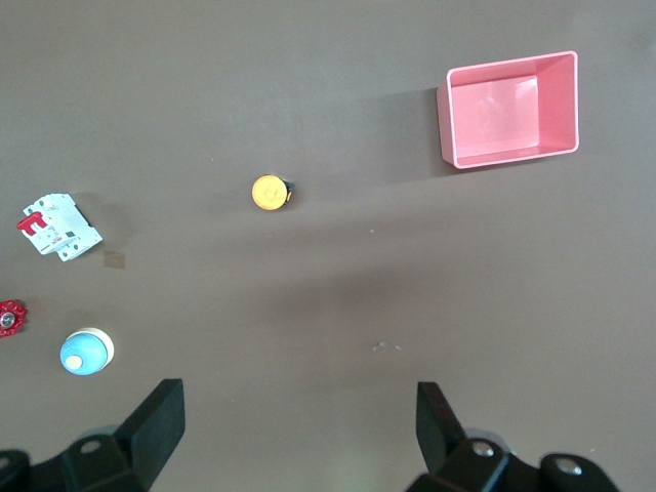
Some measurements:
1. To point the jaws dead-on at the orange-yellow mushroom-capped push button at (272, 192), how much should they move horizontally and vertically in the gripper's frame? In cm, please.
left 5 cm and up 9 cm
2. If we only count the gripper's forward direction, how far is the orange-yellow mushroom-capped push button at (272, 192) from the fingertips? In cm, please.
30 cm
